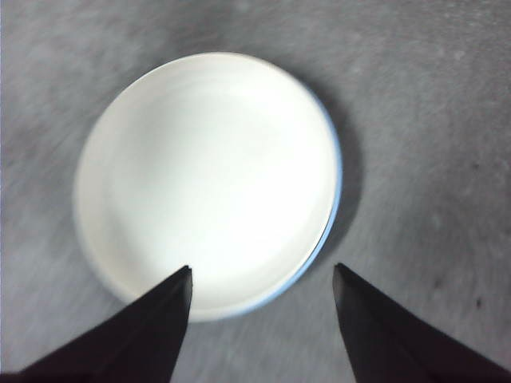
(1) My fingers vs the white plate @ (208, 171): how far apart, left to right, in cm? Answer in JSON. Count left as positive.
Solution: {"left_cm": 4.4}
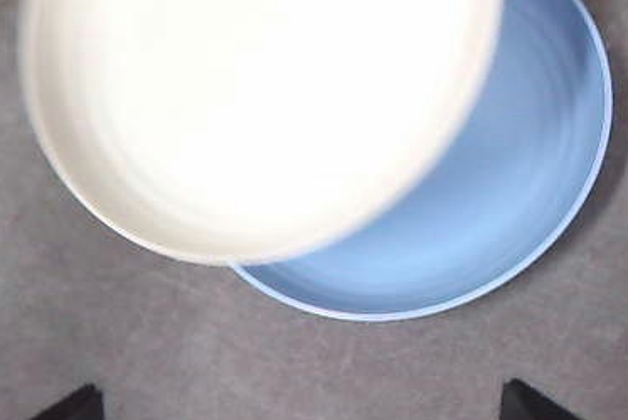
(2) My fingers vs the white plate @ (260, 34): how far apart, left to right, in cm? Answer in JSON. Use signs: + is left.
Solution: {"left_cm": 1.7}
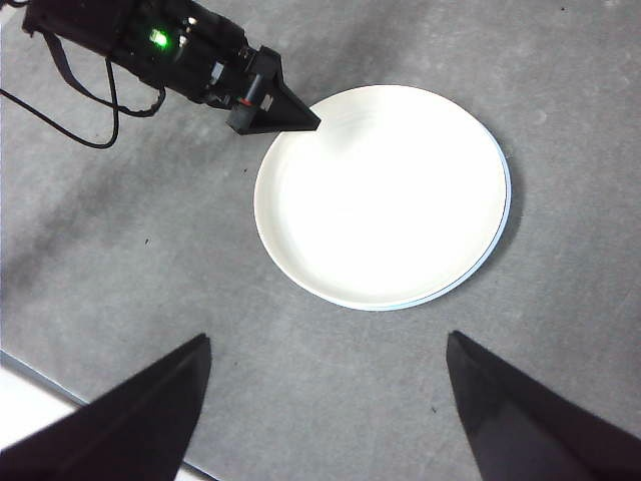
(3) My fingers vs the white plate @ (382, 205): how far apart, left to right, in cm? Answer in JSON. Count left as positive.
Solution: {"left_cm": -4.7}
